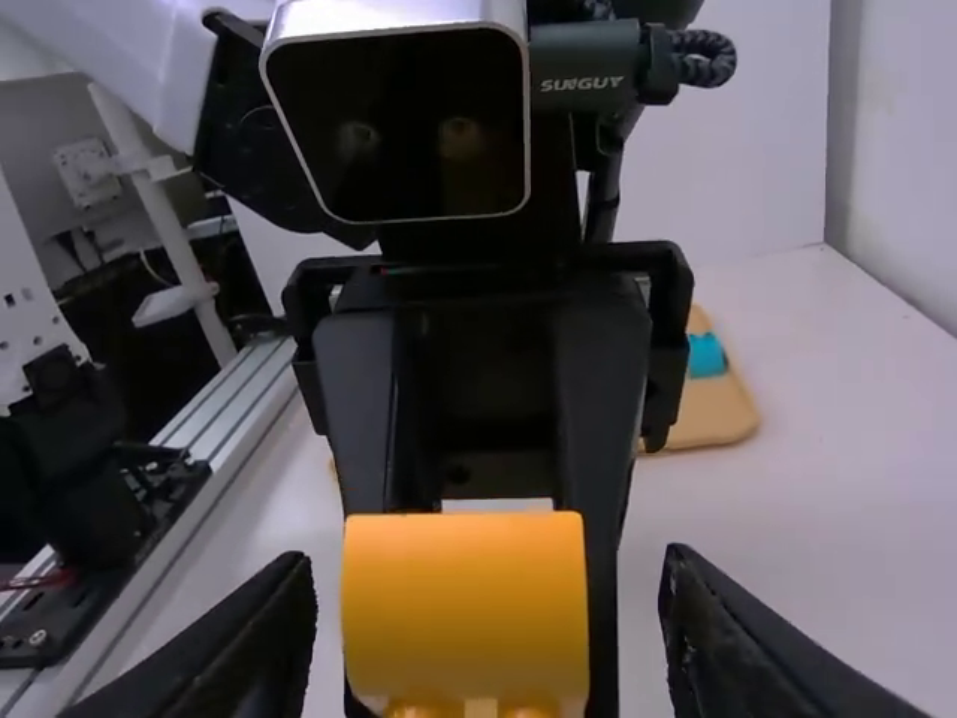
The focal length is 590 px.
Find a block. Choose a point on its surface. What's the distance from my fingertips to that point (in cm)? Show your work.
Where the fingertips would meet: at (484, 580), depth ≈ 9.5 cm
Block: at (467, 606), depth ≈ 7.4 cm
Forward = object depth - fingertip depth = 7.4 - 9.5 = -2.1 cm
Right of the fingertips ≈ -0.2 cm
Down from the fingertips ≈ -0.4 cm
Straight-line distance = √(forward² + right² + down²) = √((-2.1)² + (-0.2)² + (-0.4)²) = 2.1 cm
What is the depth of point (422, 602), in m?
0.07
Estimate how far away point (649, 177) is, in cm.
75.5
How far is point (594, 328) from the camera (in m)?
0.12
